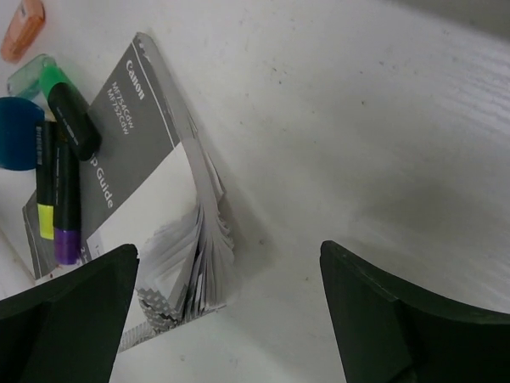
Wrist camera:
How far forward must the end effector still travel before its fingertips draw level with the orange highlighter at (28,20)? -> Roughly 23.5 cm ahead of the tips.
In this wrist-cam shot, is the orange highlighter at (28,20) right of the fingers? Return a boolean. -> false
